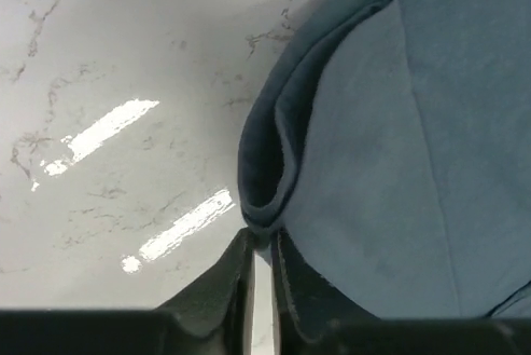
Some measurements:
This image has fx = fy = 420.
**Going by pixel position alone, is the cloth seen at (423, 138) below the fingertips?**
no

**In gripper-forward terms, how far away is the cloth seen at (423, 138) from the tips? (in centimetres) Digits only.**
10.1

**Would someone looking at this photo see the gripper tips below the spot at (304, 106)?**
yes

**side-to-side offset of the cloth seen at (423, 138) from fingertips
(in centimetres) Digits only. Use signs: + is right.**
9.7

